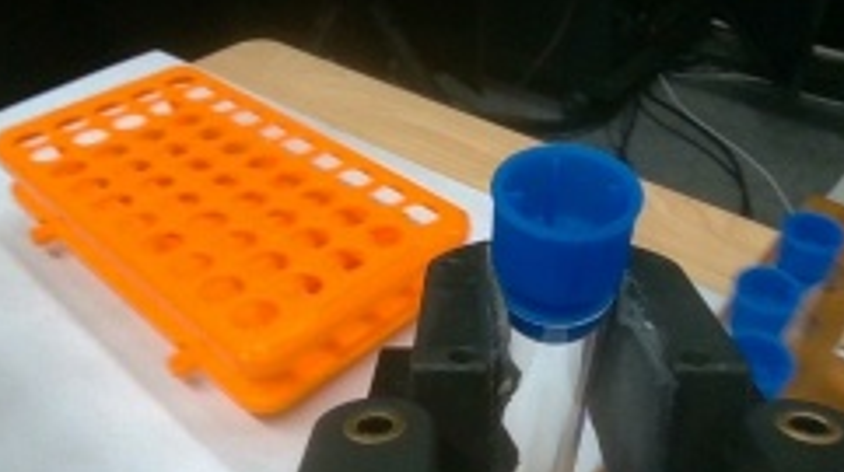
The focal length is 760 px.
(1) In terms of real-world dimensions, which object is larger, the blue cap @ 569,190 or the orange rack @ 264,242?
Solution: orange rack
(2) Would getting the blue cap @ 569,190 to the orange rack @ 264,242 involve moving it closer to the camera or farther from the camera?
Solution: farther
(3) To bring the orange rack @ 264,242 to the blue cap @ 569,190, is the motion to the right or to the left in the image?
Solution: right
